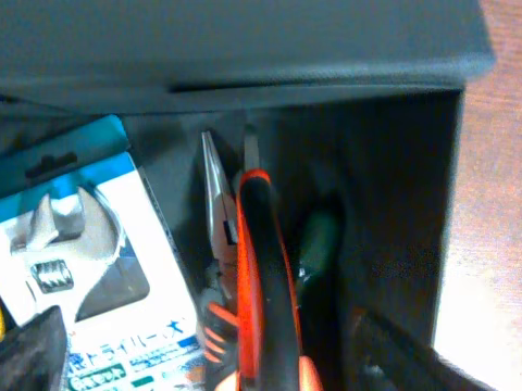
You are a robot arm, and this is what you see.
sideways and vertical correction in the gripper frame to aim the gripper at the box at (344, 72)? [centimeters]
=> right: 3 centimeters and up: 6 centimeters
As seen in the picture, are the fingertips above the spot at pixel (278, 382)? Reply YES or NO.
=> YES
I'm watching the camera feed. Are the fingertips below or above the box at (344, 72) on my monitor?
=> below
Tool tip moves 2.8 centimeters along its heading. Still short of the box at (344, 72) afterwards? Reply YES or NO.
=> NO
